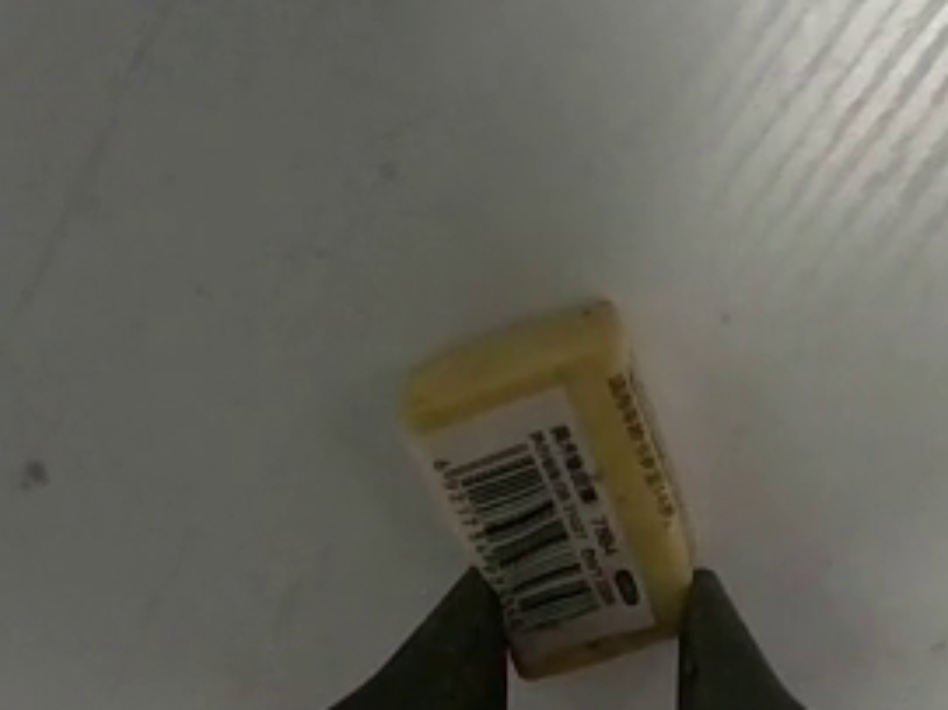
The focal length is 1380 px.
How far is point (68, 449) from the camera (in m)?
0.14
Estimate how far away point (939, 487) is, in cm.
14.6
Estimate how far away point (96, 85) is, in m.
0.13
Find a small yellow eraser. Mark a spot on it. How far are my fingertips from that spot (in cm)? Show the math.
Where the fingertips would meet: at (593, 600), depth ≈ 14.9 cm
Small yellow eraser: at (529, 424), depth ≈ 12.8 cm
Ahead = object depth - fingertip depth = 12.8 - 14.9 = -2.1 cm
Right of the fingertips ≈ -0.5 cm
Down from the fingertips ≈ -1.9 cm
Distance = √(ahead² + right² + down²) = √((-2.1)² + (-0.5)² + (-1.9)²) = 2.9 cm
